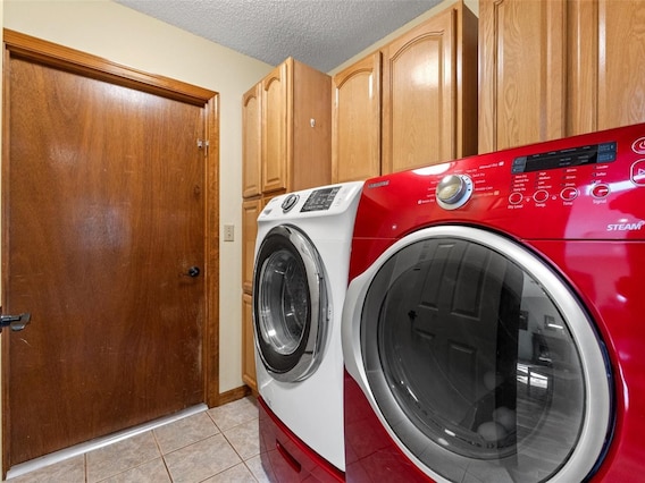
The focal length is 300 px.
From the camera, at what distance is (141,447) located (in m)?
1.65

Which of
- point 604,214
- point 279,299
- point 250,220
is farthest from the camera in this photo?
point 250,220

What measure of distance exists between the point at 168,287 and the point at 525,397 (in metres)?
1.86

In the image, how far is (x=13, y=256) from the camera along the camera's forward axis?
1494 mm

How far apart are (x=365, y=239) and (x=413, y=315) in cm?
24

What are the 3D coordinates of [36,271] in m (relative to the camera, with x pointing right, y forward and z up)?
(-1.37, 1.55, -0.15)

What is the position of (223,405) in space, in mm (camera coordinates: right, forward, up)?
(-643, 2029, -1073)

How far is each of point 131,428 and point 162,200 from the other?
1.32m

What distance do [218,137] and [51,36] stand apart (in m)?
0.84

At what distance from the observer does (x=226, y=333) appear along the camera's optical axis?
2.06 metres

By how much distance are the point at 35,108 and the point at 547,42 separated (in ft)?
7.04

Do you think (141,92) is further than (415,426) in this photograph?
Yes

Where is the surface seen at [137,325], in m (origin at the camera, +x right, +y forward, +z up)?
(-1.04, 1.79, -0.48)

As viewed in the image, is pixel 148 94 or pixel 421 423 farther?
pixel 148 94

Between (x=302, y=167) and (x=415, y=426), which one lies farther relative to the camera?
(x=302, y=167)

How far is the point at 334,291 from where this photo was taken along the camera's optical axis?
94cm

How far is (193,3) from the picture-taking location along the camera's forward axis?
1654 millimetres

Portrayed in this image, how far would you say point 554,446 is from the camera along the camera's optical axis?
0.51 meters

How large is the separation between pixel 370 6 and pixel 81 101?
159 centimetres

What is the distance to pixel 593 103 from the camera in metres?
0.82

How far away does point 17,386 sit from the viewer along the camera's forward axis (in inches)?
59.6

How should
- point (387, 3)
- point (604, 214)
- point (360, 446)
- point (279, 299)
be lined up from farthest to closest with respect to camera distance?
point (387, 3)
point (279, 299)
point (360, 446)
point (604, 214)

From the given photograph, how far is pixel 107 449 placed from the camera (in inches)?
64.6
